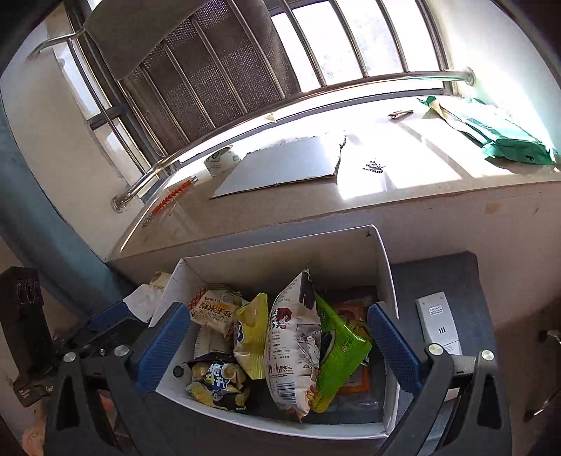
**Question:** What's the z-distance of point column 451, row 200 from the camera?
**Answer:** 20.1 cm

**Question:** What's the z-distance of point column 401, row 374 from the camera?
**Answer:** 6.6 cm

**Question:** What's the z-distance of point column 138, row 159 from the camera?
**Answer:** 73.6 cm

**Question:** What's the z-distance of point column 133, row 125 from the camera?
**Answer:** 68.8 cm

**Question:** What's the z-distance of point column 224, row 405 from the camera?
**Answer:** 19.8 cm

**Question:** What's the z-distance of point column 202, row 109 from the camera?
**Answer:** 59.1 cm

